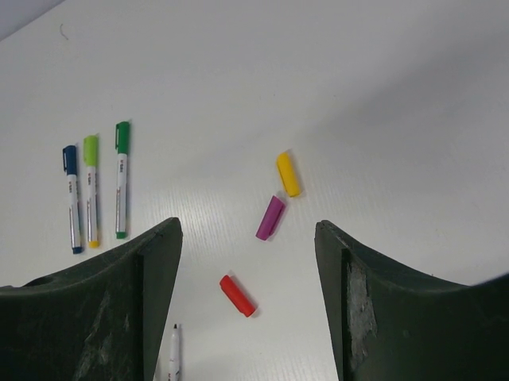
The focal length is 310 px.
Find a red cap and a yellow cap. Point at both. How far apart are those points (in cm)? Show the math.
Red cap: at (231, 289), depth ≈ 29.0 cm
Yellow cap: at (290, 182), depth ≈ 28.8 cm
Difference in the image plane ≈ 11.3 cm
Depth difference = 29.0 - 28.8 = 0.2 cm
Straight-line distance = √(difference in the image plane² + depth difference²) = √(11.3² + 0.2²) = 11.3 cm
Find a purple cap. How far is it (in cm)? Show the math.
Location: (276, 205)
Edge pixels: (262, 239), (280, 199)
Apparent span = √((280 - 262)² + (239 - 199)²) = 44 px
Real span ≈ 4.0 cm
Depth = focal length · real span / apparent span = 310 · 4.0 / 44 = 28.2 cm
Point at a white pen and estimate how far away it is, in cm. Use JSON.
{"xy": [173, 345], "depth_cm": 30.1}
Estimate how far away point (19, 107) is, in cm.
46.3
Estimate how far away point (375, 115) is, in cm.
27.9
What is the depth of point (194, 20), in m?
0.374
